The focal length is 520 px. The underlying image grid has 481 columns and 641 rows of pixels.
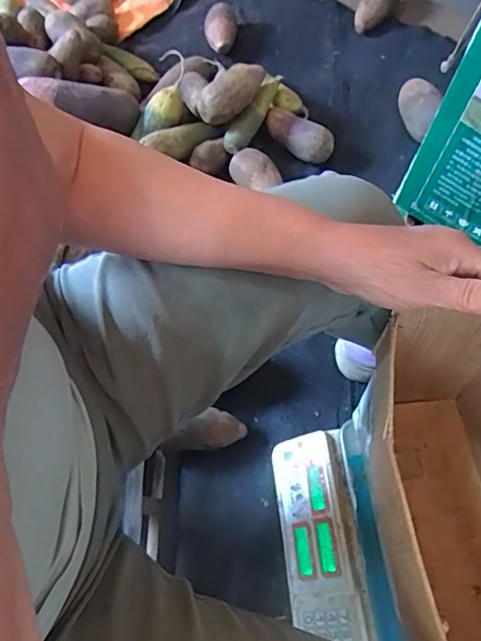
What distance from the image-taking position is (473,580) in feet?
1.909

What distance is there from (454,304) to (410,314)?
0.517 feet

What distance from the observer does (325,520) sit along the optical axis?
0.651 meters

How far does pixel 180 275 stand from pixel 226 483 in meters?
0.434

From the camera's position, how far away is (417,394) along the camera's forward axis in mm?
657

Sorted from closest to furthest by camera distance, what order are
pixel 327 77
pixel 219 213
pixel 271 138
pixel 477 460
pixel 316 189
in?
pixel 219 213 < pixel 316 189 < pixel 477 460 < pixel 271 138 < pixel 327 77

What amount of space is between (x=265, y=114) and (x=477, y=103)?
21.72 inches

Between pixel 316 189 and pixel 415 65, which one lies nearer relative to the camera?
pixel 316 189

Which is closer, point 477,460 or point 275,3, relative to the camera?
point 477,460

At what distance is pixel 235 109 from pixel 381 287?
70.3 centimetres

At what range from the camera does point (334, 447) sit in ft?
2.229

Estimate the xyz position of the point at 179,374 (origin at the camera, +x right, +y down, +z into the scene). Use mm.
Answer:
(-50, 44, 424)

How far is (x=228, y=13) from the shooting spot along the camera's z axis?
3.501ft

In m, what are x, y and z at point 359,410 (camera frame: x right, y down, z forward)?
(0.150, 0.114, 0.655)

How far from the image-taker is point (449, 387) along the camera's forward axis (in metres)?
0.636

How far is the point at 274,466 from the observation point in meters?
0.722

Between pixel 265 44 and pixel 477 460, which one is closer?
pixel 477 460

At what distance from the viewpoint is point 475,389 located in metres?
0.613

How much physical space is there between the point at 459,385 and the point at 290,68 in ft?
2.627

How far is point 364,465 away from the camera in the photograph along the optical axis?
0.636 meters

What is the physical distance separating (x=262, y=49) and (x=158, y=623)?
1.135 m

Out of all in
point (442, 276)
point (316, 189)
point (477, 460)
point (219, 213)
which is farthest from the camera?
point (477, 460)

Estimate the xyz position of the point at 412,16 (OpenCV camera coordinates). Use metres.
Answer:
(0.387, -0.687, 1.148)
